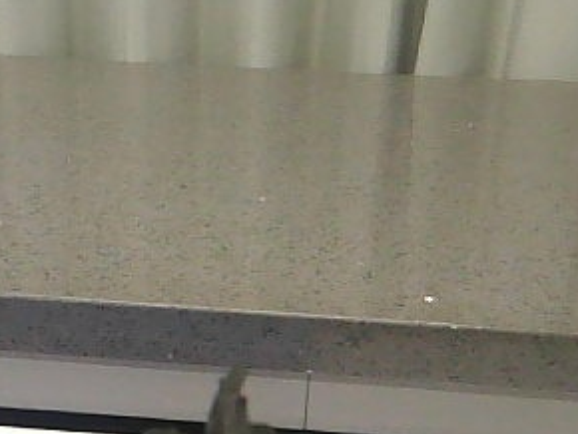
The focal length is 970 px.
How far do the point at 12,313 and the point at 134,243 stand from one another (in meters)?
0.111

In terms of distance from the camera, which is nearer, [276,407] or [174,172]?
[276,407]

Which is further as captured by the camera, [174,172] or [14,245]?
[174,172]

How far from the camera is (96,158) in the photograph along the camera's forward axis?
833 mm

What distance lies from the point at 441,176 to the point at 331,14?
15.15 inches

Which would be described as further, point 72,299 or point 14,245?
point 14,245

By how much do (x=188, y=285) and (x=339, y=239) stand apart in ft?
0.431

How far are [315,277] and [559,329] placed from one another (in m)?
0.150

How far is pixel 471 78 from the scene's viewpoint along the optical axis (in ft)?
3.788

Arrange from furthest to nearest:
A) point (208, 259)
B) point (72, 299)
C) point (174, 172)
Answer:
point (174, 172)
point (208, 259)
point (72, 299)

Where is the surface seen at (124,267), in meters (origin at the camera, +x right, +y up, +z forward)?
(-0.108, -0.033, 0.633)

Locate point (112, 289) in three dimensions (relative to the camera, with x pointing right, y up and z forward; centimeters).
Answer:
(-11.0, -4.5, 60.1)

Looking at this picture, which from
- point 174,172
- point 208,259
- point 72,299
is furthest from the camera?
point 174,172

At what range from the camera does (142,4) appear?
3.689 ft

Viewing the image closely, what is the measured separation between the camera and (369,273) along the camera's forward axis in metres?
0.645

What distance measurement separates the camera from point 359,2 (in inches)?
44.65

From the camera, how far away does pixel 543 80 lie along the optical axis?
1160 mm

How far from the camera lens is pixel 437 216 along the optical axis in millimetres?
749

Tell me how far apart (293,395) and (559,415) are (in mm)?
161

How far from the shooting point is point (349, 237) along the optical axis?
2.297 ft

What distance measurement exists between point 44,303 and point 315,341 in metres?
0.167

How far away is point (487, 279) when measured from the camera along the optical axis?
0.647 metres

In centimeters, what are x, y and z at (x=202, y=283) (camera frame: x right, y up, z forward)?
(-5.5, -4.2, 61.8)
